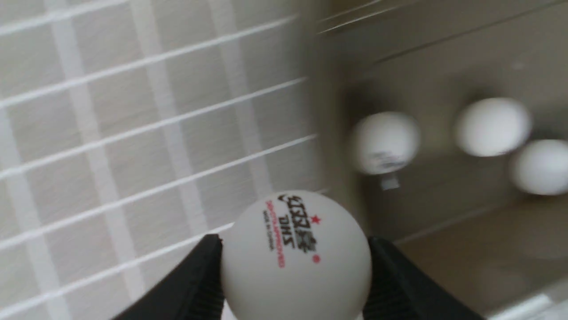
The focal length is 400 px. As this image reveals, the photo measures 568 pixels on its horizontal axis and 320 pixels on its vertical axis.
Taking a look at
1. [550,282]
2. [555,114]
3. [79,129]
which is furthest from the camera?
[555,114]

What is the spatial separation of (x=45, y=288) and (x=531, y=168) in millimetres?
328

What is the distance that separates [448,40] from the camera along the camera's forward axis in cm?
27.8

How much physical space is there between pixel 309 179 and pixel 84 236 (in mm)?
149

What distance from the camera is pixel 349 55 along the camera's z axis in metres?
0.27

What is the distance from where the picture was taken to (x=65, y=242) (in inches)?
9.92

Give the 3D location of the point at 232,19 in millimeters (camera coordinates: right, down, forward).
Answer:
(-35, -94, 260)

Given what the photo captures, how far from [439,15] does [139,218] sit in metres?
0.24

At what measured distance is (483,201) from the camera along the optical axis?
292 millimetres

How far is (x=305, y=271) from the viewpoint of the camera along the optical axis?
3.50 inches

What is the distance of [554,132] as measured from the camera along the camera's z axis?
0.30 metres

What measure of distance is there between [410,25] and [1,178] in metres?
0.28

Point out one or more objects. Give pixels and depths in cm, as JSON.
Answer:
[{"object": "ball", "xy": [294, 258], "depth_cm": 9.0}]

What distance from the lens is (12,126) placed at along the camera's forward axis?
0.797 feet

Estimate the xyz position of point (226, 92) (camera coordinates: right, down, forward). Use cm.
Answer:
(-4.0, -4.8, 26.4)

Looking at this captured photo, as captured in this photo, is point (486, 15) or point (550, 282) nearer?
point (550, 282)

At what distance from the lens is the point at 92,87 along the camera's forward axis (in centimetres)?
24.9
